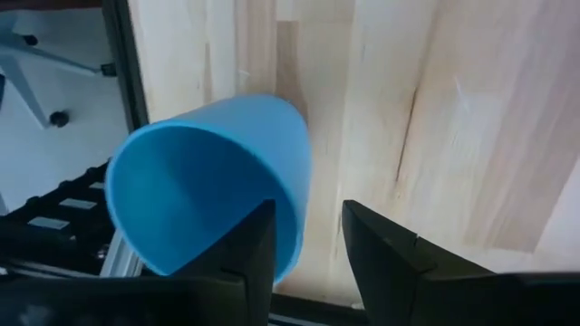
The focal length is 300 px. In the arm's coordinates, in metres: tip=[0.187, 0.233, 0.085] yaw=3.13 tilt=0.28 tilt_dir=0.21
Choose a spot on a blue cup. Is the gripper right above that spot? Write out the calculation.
Blue cup: pixel (178, 166)
Going straight down, the gripper lands at: (317, 211)
Gap right in the picture ≈ -0.072 m
Gap up in the picture ≈ 0.001 m
Picture right, in the arm's axes = (cos(yaw), sin(yaw)) = (cos(3.13), sin(3.13)) = (-1.000, 0.012)
Picture up, in the arm's axes = (-sin(yaw), cos(yaw)) = (-0.012, -1.000)
Move = gap right × picture right + gap up × picture up = -0.072 × (-1.000, 0.012) + 0.001 × (-0.012, -1.000) = (0.072, -0.002) m
Target = tip + move = (0.187, 0.233) + (0.072, -0.002) = (0.259, 0.231) m
Distance to move = √(0.072² + (-0.002)²) = 0.072 m
Lined up (within 0.02 m)? 0.072 ≥ 0.02, so no
